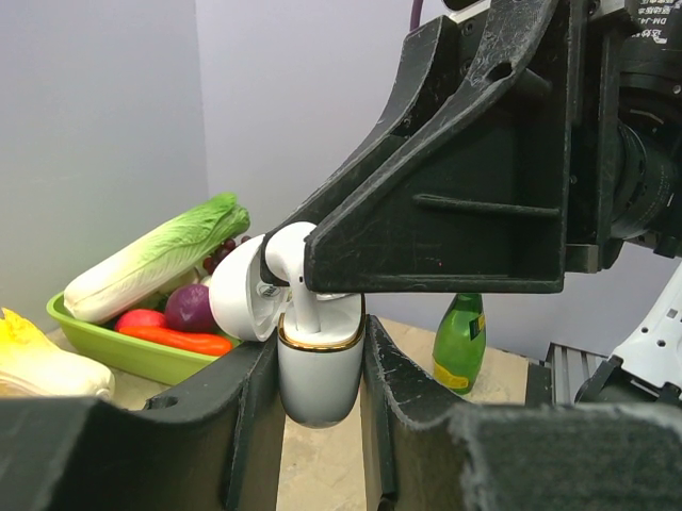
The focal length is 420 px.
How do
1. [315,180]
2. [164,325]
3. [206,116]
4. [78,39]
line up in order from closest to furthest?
[164,325] → [78,39] → [315,180] → [206,116]

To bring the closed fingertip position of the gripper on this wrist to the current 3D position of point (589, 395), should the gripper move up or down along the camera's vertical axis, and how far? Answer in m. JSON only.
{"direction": "down", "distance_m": 0.106}

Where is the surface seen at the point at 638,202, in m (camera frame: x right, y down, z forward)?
(0.128, -0.025, 0.180)

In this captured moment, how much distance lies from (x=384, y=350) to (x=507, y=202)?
0.06 meters

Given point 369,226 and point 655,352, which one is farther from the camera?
point 655,352

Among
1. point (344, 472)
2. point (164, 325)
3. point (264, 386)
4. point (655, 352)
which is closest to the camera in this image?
point (264, 386)

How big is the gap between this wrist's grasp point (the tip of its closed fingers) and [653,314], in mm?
381

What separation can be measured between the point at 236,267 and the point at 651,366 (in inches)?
16.19

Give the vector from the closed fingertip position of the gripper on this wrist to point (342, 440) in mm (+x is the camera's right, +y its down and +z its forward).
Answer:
(2, 190, 342)

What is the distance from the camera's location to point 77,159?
632mm

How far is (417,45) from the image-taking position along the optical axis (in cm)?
16.3

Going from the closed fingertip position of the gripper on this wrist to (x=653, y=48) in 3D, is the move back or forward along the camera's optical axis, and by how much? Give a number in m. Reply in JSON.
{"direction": "forward", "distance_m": 0.025}

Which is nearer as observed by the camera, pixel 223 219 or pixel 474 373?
pixel 474 373

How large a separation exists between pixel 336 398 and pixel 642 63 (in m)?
0.19

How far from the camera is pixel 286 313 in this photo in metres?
0.11

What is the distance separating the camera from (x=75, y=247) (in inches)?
25.69

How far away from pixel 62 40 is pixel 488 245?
710 mm

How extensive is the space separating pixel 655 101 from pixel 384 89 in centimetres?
55.2

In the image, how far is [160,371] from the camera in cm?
53.4

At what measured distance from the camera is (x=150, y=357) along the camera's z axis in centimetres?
51.9

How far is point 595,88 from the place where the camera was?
0.13 meters

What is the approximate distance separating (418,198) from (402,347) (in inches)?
23.38

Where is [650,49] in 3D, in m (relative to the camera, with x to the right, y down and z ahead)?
(0.128, -0.089, 0.174)

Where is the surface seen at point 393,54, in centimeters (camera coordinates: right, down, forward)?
(7.4, -32.9, 66.4)

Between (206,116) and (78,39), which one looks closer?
(78,39)

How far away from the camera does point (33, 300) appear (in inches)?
24.00

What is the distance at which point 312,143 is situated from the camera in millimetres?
767
